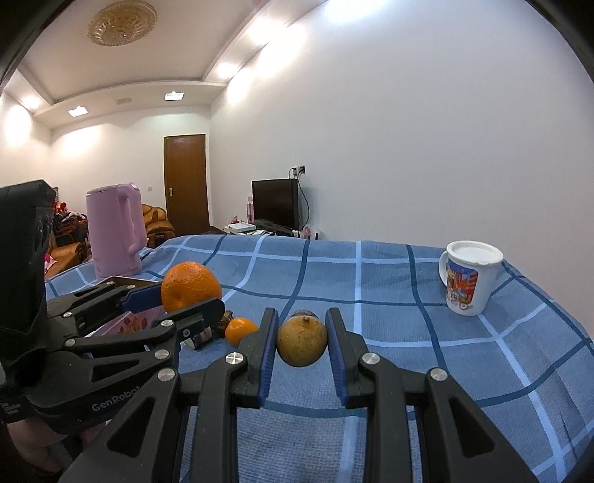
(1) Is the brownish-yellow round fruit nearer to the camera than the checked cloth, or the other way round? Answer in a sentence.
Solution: It's the brownish-yellow round fruit.
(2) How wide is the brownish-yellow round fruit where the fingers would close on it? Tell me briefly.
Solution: Probably around 1.1 inches.
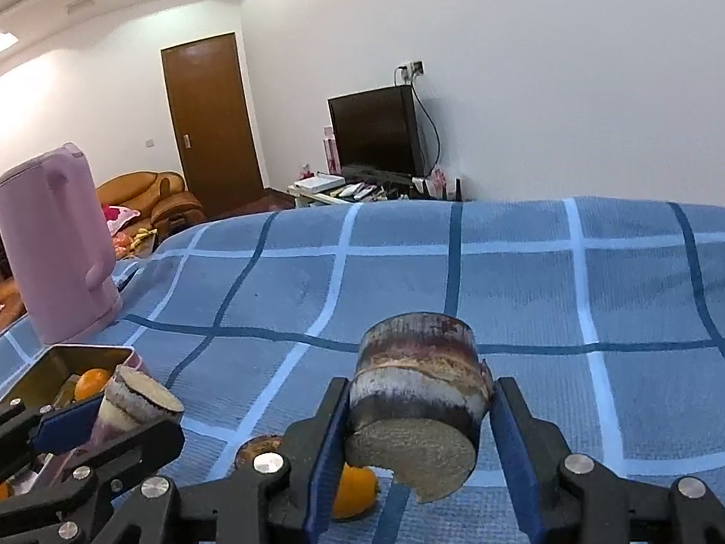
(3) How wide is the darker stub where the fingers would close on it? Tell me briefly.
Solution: Probably around 1.5 inches.
